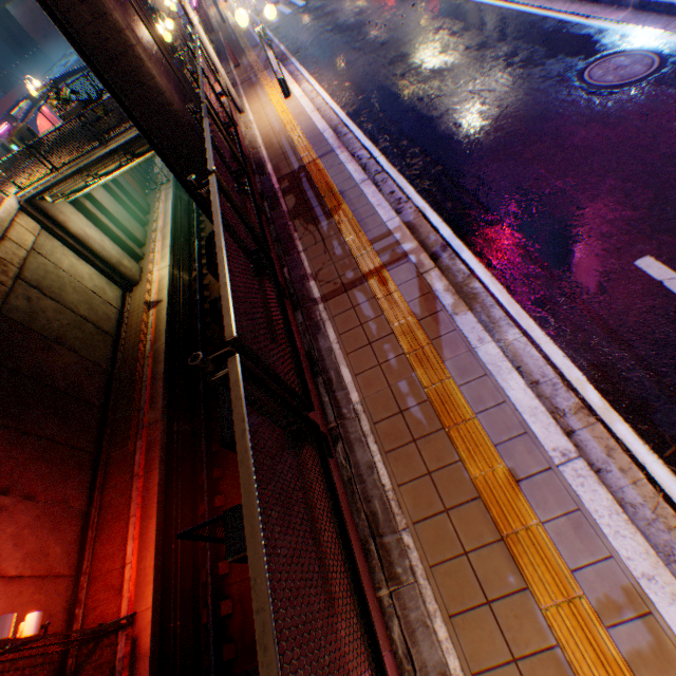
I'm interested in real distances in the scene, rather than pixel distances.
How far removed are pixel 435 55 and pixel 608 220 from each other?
734cm

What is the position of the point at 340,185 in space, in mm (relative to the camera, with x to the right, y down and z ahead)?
(52, -2988, 6617)

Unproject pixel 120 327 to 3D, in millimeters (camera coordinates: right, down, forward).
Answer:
(-11158, -516, 17375)

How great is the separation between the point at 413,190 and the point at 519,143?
6.24 feet

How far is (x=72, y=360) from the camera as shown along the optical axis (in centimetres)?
1384

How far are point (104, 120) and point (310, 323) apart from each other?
54.0ft

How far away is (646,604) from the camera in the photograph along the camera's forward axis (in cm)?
238

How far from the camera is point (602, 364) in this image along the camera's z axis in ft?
11.5

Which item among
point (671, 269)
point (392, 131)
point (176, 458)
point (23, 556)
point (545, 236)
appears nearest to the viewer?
point (671, 269)

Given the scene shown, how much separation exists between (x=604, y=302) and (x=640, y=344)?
60 centimetres

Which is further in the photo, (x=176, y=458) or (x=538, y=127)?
(x=176, y=458)

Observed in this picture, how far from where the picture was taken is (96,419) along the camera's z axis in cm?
1366

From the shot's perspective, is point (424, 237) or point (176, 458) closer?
point (424, 237)

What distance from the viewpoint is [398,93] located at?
27.3 feet

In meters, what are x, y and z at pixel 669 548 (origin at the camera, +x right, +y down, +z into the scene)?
(2.57, 1.64, 2.62)

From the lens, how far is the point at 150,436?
1295 cm

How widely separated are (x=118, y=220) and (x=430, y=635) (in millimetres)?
24187

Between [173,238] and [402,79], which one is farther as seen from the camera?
[173,238]

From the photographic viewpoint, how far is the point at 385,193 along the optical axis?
6305mm

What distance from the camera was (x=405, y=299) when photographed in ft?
15.0

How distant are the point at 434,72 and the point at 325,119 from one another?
2.86m

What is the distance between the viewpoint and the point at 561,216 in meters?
4.68

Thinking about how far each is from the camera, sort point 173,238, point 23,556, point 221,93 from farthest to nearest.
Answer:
1. point 173,238
2. point 23,556
3. point 221,93
